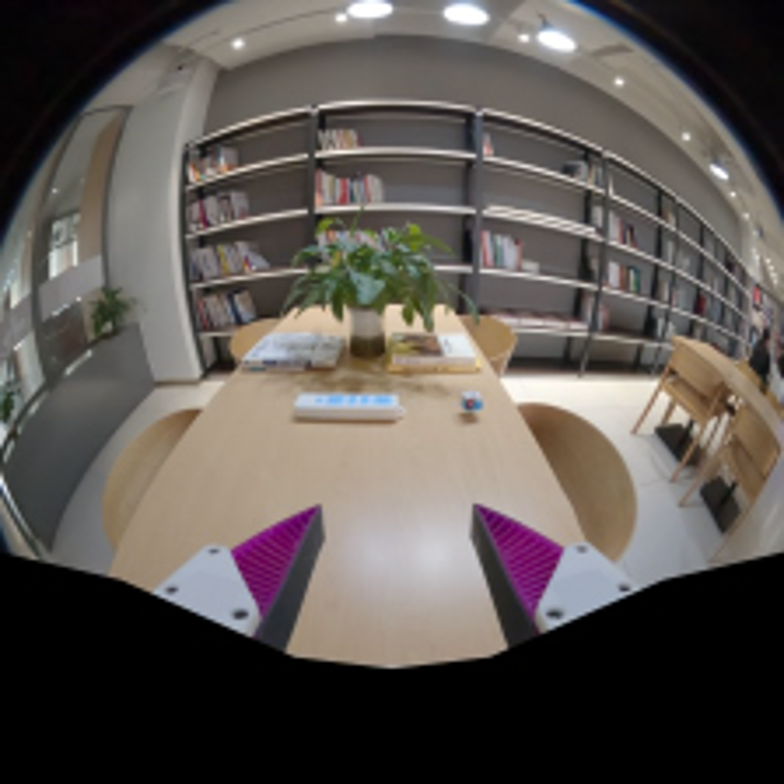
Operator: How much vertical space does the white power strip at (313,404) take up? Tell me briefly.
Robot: It stands 3.2 cm high.
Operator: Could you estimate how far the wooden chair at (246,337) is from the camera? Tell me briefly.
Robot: Close to 102.4 cm.
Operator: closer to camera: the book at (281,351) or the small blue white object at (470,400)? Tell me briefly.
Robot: the small blue white object
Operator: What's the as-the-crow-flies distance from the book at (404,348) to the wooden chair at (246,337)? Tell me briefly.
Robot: It comes to 63.0 cm.
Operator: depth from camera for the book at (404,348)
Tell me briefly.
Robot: It's 75.9 cm away.
